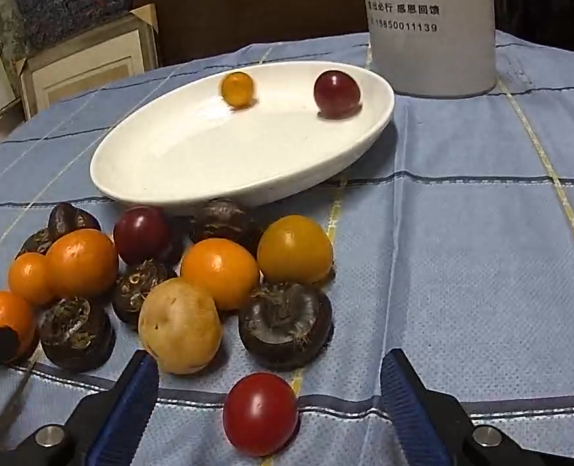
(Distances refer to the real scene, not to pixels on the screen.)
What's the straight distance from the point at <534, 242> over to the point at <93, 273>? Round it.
10 inches or so.

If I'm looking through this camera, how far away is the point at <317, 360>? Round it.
Approximately 7 inches.

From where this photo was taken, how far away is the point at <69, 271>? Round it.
Around 8 inches.

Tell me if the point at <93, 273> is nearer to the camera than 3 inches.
No.

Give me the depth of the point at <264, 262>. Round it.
Estimated at 8 inches.

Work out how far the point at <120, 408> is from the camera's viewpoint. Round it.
The camera is 3 inches from the point at <120, 408>.

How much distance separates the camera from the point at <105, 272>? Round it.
Its depth is about 8 inches.

